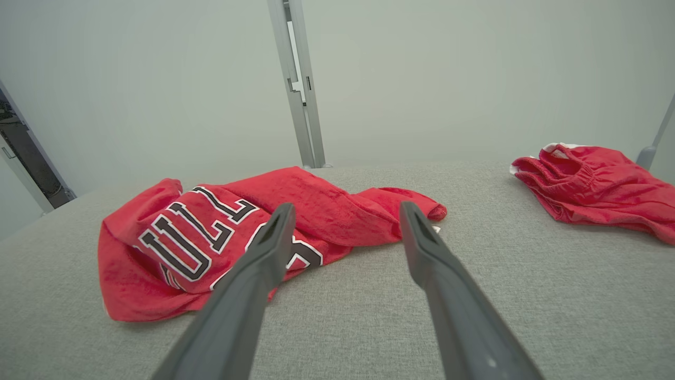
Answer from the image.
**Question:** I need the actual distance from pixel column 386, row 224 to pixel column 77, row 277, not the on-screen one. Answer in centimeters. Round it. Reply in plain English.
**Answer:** Measured point to point, pixel column 386, row 224 and pixel column 77, row 277 are 37cm apart.

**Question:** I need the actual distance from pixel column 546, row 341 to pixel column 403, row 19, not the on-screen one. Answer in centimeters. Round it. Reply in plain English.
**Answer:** Going straight from pixel column 546, row 341 to pixel column 403, row 19 covers 68cm.

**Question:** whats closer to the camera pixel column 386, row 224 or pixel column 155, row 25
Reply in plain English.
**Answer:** Between pixel column 386, row 224 and pixel column 155, row 25, the lens is nearest to pixel column 386, row 224.

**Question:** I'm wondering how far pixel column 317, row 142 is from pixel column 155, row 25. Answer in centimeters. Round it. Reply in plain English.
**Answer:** Pixel column 155, row 25 and pixel column 317, row 142 are 54cm apart.

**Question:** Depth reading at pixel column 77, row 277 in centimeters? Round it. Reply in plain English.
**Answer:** Seen from the camera, pixel column 77, row 277 lies at a depth of 30cm.

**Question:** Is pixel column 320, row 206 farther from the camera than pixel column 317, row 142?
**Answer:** no

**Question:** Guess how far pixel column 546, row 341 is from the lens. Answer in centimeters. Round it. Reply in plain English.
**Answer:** From where the picture was taken, pixel column 546, row 341 is about 18cm away.

